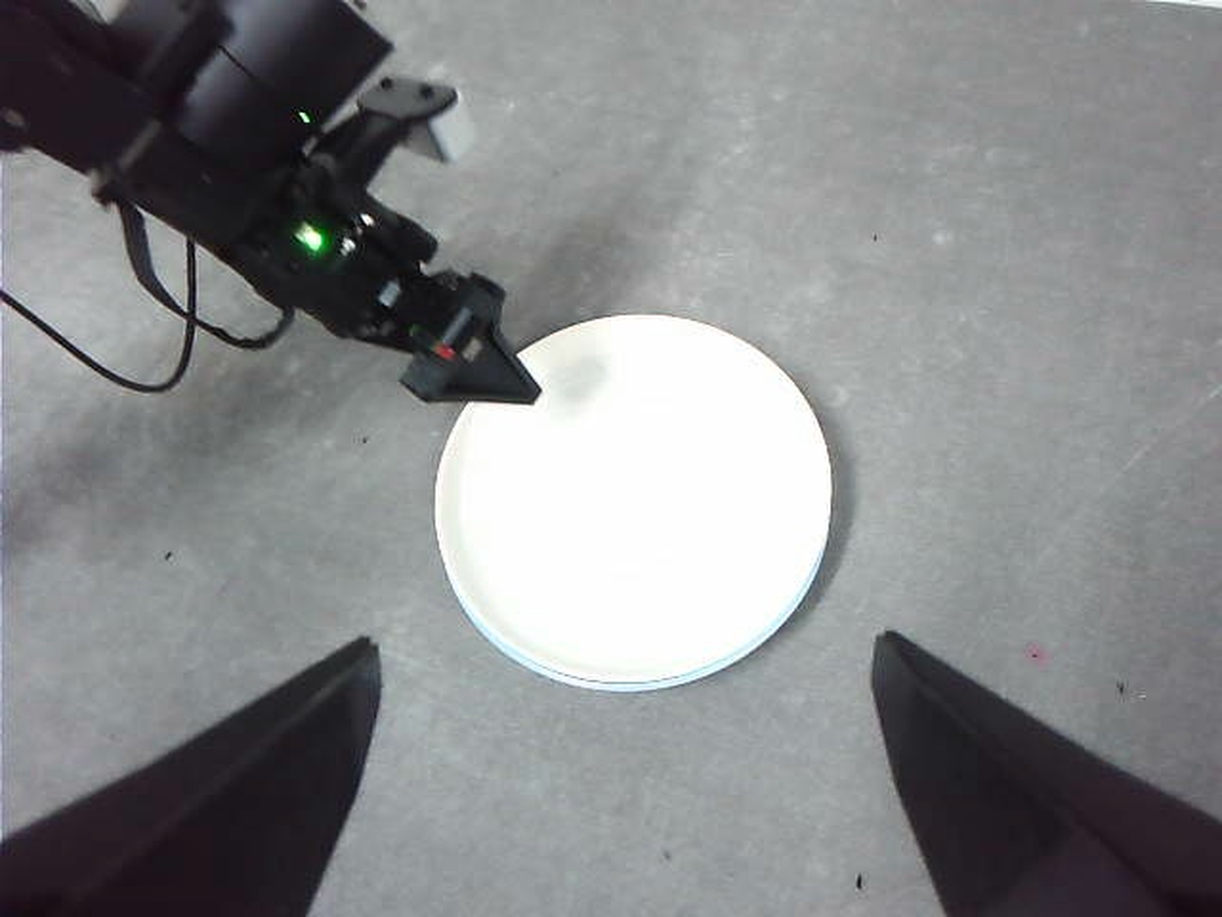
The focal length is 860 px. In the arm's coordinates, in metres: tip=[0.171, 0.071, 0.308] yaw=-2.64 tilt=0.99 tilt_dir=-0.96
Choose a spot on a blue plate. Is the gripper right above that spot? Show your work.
Blue plate: at (575, 673)
Spot straight below the gripper: below the image
Error right in the image ≈ -0.066 m
Error up in the image ≈ 0.101 m
Image right, in the arm's axes = (cos(yaw), sin(yaw)) = (cos(-2.64), sin(-2.64)) = (-0.877, -0.481)
Image up, in the arm's axes = (-sin(yaw), cos(yaw)) = (0.481, -0.877)
Move = error right × image right + error up × image up = -0.066 × (-0.877, -0.481) + 0.101 × (0.481, -0.877) = (0.106, -0.057) m
Target = tip + move = (0.171, 0.071) + (0.106, -0.057) = (0.277, 0.014) m
Length of the move = √(0.106² + (-0.057)²) = 0.120 m
Lined up (within 0.02 m)? 0.120 ≥ 0.02, so no
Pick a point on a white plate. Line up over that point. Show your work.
White plate: at (640, 497)
Spot straight below the gripper: below the image
Error right in the image ≈ -0.036 m
Error up in the image ≈ 0.201 m
Image right, in the arm's axes = (cos(yaw), sin(yaw)) = (cos(-2.64), sin(-2.64)) = (-0.877, -0.481)
Image up, in the arm's axes = (-sin(yaw), cos(yaw)) = (0.481, -0.877)
Move = error right × image right + error up × image up = -0.036 × (-0.877, -0.481) + 0.201 × (0.481, -0.877) = (0.128, -0.159) m
Target = tip + move = (0.171, 0.071) + (0.128, -0.159) = (0.299, -0.088) m
Length of the move = √(0.128² + (-0.159)²) = 0.204 m
Lined up already (within 0.02 m)? 0.204 ≥ 0.02, so no
